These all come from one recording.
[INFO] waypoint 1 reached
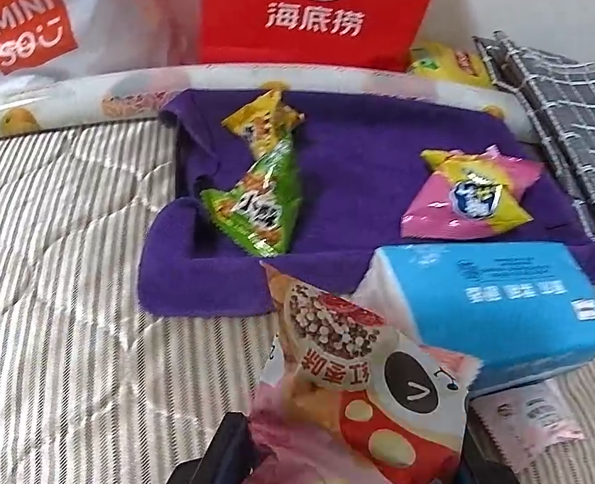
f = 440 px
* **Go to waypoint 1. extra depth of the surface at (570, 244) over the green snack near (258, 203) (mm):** 47
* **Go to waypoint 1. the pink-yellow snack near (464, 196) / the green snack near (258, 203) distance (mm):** 155
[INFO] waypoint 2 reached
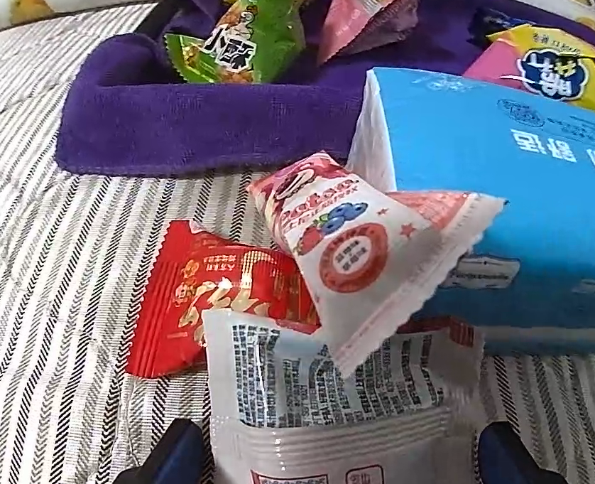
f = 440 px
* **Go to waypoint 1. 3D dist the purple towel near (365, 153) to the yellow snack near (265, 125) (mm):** 108
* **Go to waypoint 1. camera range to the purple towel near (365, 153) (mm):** 394
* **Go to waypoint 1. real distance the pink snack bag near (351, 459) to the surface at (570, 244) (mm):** 337
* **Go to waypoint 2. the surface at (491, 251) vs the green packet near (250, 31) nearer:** surface at (491, 251)
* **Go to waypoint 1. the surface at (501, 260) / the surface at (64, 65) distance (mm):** 402
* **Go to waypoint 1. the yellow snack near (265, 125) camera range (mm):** 329
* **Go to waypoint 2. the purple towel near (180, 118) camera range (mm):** 163
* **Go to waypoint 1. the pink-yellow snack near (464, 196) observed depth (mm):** 316
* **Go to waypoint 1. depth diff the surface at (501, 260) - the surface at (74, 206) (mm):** -64
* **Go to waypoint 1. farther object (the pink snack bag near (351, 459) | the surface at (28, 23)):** surface at (28, 23)
